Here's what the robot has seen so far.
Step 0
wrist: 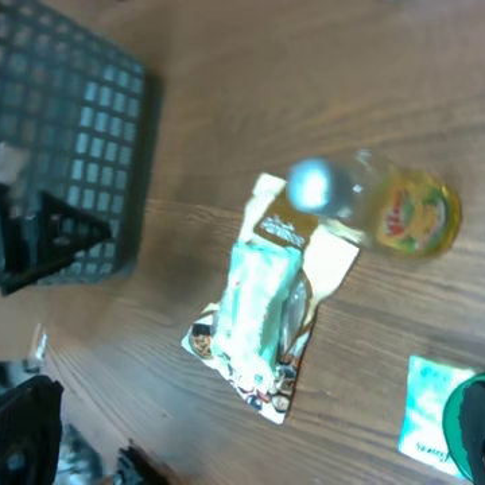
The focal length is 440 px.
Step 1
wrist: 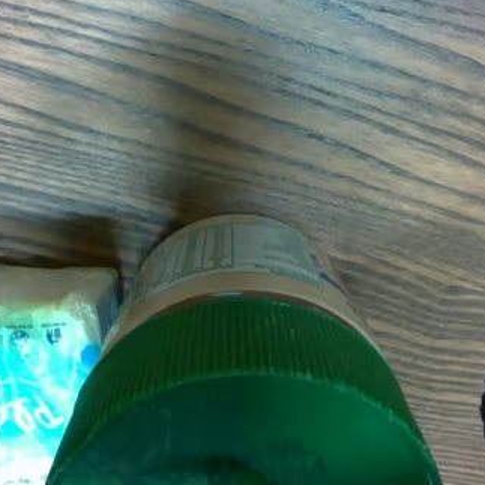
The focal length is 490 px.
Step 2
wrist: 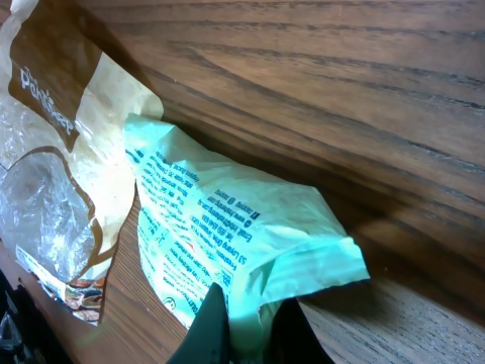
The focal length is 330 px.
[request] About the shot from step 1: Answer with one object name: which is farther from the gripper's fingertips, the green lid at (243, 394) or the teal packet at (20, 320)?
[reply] teal packet
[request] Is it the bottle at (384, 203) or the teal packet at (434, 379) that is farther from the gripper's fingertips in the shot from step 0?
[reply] teal packet
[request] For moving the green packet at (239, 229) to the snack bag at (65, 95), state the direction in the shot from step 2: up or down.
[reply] up
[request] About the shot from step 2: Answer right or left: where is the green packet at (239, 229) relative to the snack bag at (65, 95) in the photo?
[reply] right
